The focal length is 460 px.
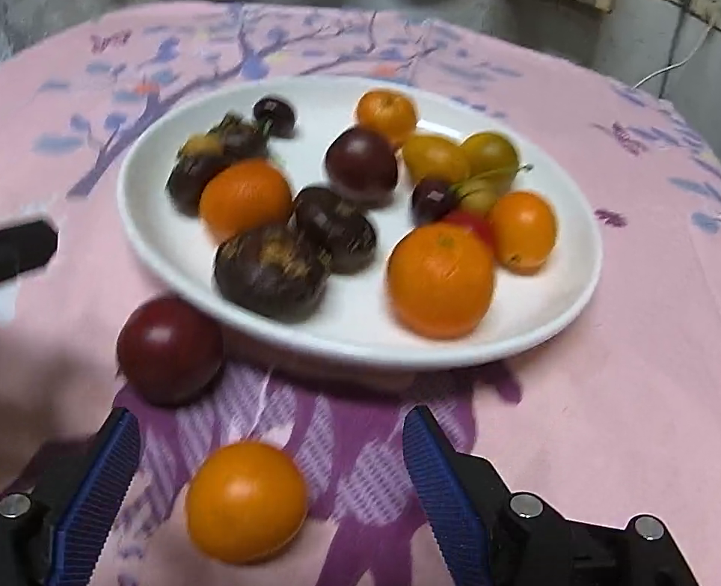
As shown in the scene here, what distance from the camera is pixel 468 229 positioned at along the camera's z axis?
20.8 cm

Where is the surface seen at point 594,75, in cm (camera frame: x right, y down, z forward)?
(34.6, -30.0, 54.2)

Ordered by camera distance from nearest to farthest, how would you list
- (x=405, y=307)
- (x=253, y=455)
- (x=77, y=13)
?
(x=253, y=455) < (x=405, y=307) < (x=77, y=13)

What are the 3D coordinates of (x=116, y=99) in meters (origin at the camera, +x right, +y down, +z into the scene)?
(-0.207, -0.174, 0.338)

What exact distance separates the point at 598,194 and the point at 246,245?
271mm

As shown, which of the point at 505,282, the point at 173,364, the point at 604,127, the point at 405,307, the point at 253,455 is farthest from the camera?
the point at 604,127

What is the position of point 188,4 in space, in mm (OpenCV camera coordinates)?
(-244, -450, 573)

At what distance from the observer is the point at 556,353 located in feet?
0.65

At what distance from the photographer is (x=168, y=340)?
0.14 metres

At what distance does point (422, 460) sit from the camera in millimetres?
109

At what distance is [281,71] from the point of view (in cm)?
39.6

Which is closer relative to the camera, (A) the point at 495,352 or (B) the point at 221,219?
(A) the point at 495,352

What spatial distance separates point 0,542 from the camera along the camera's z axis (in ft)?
0.17

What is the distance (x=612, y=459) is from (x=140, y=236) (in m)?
0.22

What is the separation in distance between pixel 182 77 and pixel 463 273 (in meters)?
0.34

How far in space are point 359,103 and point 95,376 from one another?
0.787 feet

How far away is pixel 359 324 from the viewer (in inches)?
7.46

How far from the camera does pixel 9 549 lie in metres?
0.05

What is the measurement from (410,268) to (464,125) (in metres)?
0.18

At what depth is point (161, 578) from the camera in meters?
0.11

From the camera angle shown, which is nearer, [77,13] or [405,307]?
[405,307]

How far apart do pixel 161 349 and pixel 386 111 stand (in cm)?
21.9

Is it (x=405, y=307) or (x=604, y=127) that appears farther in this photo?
(x=604, y=127)
